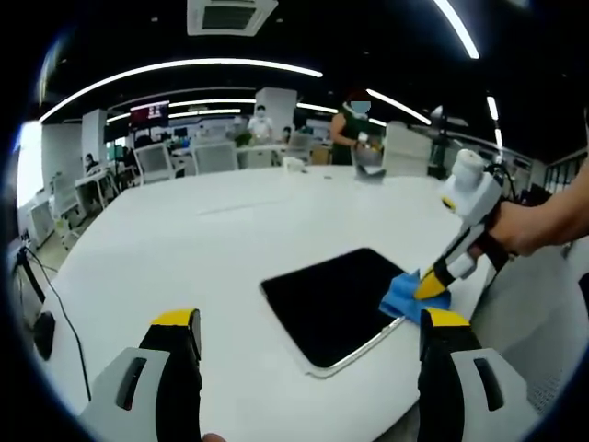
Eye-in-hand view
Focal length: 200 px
quick check: the point at column 141, row 259 or the point at column 172, row 288 closer to cam?
Answer:
The point at column 172, row 288
What's the as-the-crow-flies distance from the point at column 441, row 231 to the point at column 434, row 191? Measure in inches.
Answer:
26.9 in
Check whether the distance from the camera to the point at column 193, row 99 exceeds 100 in. Return a boolean.
Answer:
True
What distance separates the point at column 198, row 86 from the camera? Measure in inches.
Answer:
137.5 in
what depth is the point at column 441, row 231 at
Measure in inches.
Answer:
19.0 in
Of the point at column 170, row 261 and the point at column 434, row 191, which lies nearer to the camera?
Answer:
The point at column 170, row 261
